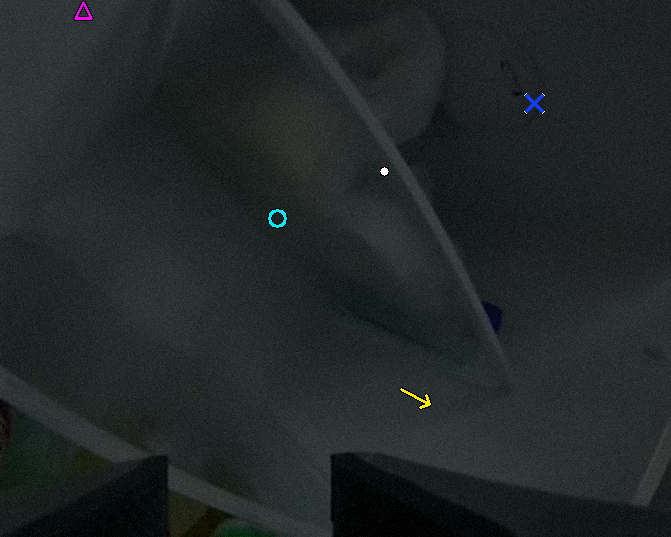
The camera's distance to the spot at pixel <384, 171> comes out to 191 mm.
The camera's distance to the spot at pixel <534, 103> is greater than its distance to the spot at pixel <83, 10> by 209 mm.
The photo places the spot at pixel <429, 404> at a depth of 355 mm.
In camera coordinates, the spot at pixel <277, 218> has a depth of 392 mm.
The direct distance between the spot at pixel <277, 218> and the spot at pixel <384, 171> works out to 222 mm.
